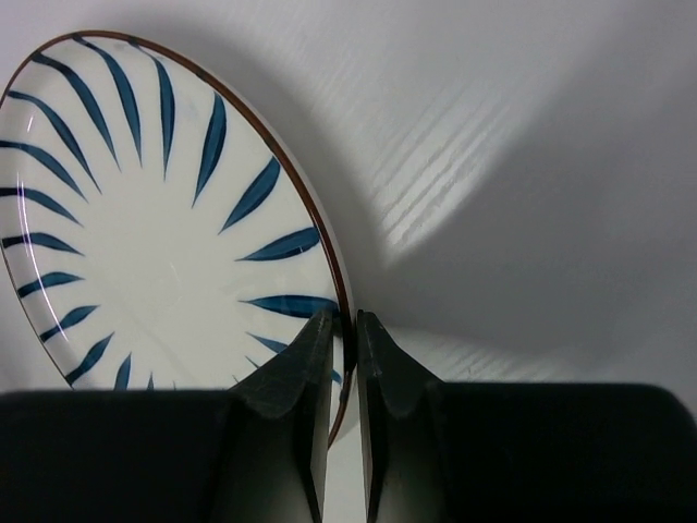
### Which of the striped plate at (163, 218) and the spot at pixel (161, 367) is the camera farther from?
the spot at pixel (161, 367)

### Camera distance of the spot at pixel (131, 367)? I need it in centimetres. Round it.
about 22 centimetres

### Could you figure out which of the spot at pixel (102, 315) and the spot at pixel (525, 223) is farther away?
the spot at pixel (102, 315)

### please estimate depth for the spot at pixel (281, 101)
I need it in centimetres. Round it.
about 14 centimetres

